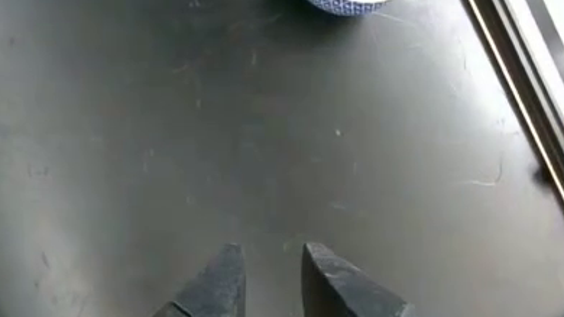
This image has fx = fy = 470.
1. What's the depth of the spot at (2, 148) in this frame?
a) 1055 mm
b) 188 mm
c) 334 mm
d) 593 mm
c) 334 mm
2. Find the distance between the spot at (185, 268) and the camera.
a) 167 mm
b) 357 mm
b) 357 mm
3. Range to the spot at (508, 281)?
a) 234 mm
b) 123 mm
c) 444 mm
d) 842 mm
c) 444 mm
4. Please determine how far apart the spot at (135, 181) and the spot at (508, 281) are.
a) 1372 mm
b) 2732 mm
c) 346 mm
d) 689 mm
c) 346 mm
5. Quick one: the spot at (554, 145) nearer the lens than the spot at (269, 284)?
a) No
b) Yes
a) No
